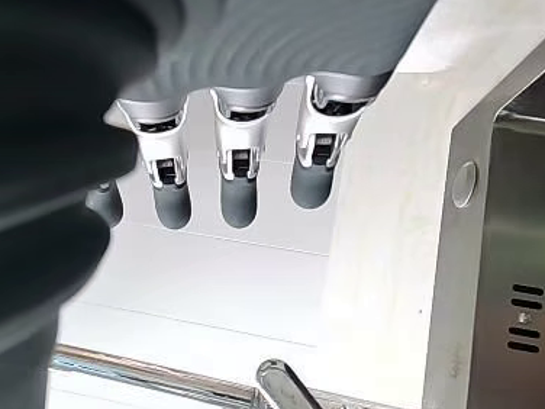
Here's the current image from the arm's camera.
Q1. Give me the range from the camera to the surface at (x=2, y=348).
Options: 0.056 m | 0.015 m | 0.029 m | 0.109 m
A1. 0.056 m

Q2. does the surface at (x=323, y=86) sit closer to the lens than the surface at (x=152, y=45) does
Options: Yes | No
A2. No

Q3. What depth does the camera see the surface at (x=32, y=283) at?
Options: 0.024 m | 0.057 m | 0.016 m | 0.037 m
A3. 0.057 m

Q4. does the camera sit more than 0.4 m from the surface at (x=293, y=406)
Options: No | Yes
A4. No

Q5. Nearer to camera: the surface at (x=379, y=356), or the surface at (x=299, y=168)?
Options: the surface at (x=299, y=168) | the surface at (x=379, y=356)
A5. the surface at (x=299, y=168)

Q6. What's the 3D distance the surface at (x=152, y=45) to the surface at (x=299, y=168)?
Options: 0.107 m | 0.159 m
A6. 0.107 m

